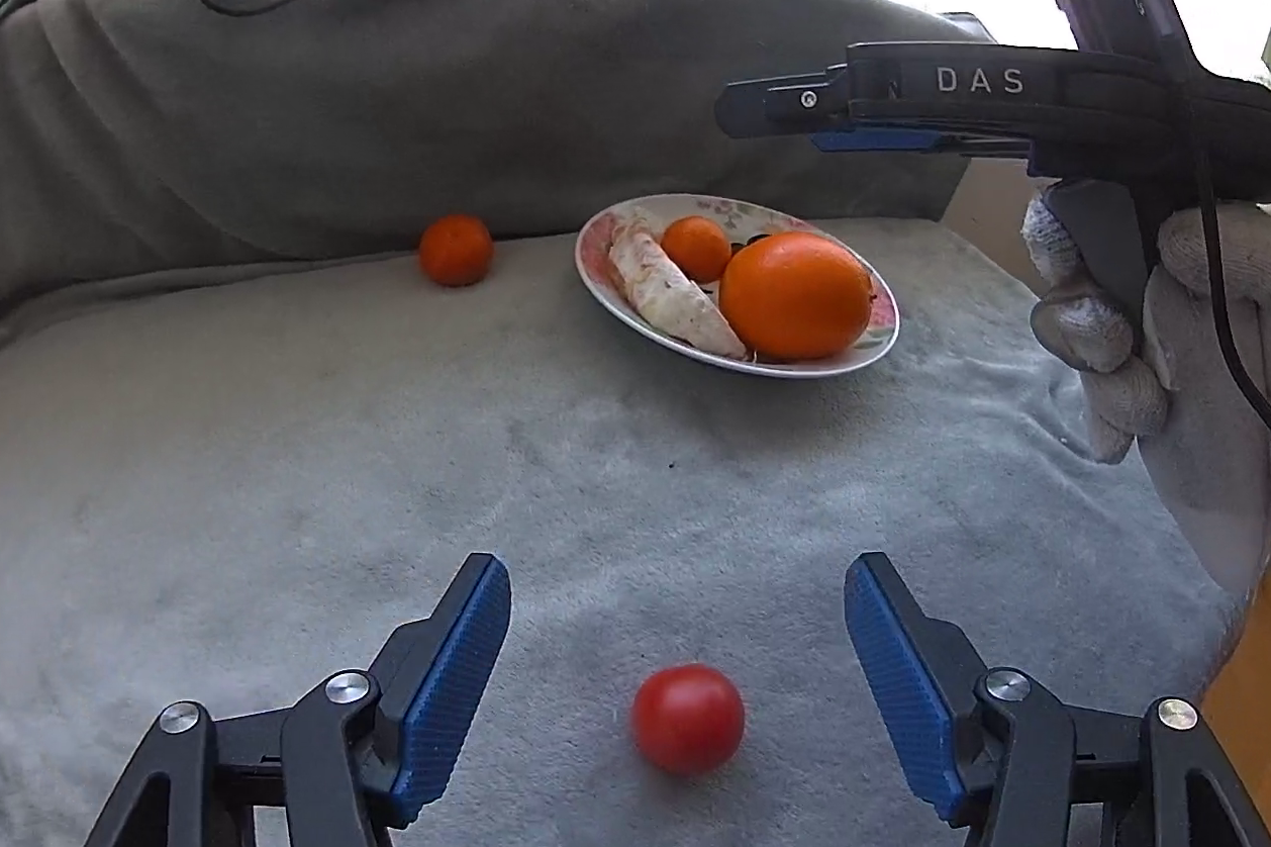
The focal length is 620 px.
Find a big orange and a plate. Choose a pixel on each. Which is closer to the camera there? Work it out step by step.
Big orange: pixel (793, 292), depth ≈ 27.8 cm
Plate: pixel (743, 219), depth ≈ 39.1 cm
Comparison: 27.8 < 39.1
Closer to the camera: big orange
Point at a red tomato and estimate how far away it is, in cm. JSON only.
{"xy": [687, 717], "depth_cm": 15.0}
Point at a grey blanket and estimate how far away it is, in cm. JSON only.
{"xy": [198, 493], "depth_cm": 19.1}
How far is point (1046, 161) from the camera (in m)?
0.129
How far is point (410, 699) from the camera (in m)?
0.068
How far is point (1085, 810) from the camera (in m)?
0.152
